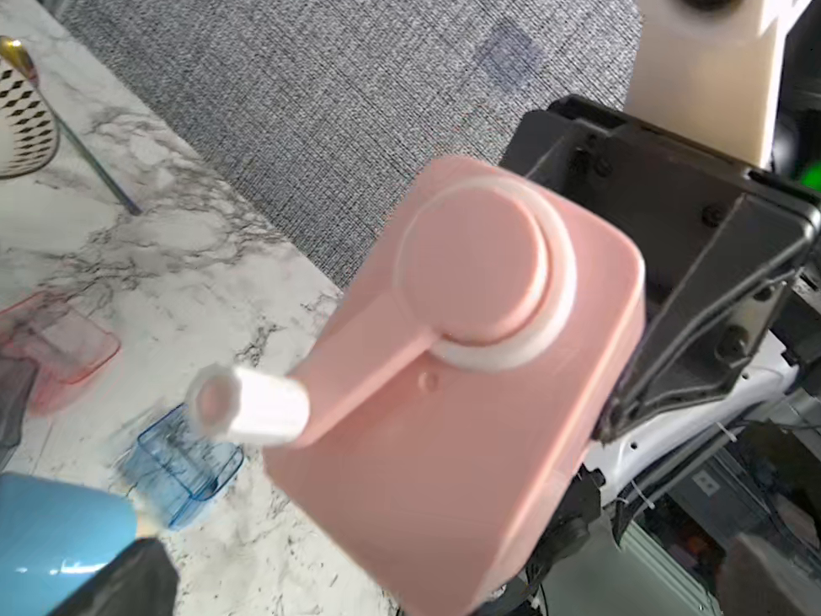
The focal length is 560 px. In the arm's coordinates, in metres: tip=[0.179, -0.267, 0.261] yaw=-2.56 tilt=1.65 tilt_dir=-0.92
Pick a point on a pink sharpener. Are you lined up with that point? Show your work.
Pink sharpener: pixel (472, 377)
Going straight down, the gripper lands at: (436, 563)
Offset right in the picture ≈ -0.010 m, after correcting for the viewing angle (in raw pixels, the point is right of the landing spot)
Offset up in the picture ≈ 0.016 m
Picture right, in the arm's axes = (cos(yaw), sin(yaw)) = (cos(-2.56), sin(-2.56)) = (-0.836, -0.549)
Picture up, in the arm's axes = (-sin(yaw), cos(yaw)) = (0.549, -0.836)
Move = offset right * picture right + offset up * picture up = -0.010 * (-0.836, -0.549) + 0.016 * (0.549, -0.836) = (0.017, -0.008) m
Goal = tip + move = (0.179, -0.267) + (0.017, -0.008) = (0.196, -0.275) m
Length of the move = sqrt(0.017^2 + (-0.008)^2) = 0.019 m
Lined up (within 0.02 m)? 0.019 < 0.02, so yes
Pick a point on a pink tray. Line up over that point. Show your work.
Pink tray: pixel (55, 340)
Going straight down, the gripper lands at: (436, 563)
Offset right in the picture ≈ -0.119 m
Offset up in the picture ≈ 0.253 m
Picture right, in the arm's axes = (cos(yaw), sin(yaw)) = (cos(-2.56), sin(-2.56)) = (-0.836, -0.549)
Picture up, in the arm's axes = (-sin(yaw), cos(yaw)) = (0.549, -0.836)
Move = offset right * picture right + offset up * picture up = -0.119 * (-0.836, -0.549) + 0.253 * (0.549, -0.836) = (0.238, -0.146) m
Goal = tip + move = (0.179, -0.267) + (0.238, -0.146) = (0.417, -0.413) m
Length of the move = sqrt(0.238^2 + (-0.146)^2) = 0.279 m
Lined up before the move (within 0.02 m)? 0.279 >= 0.02, so no
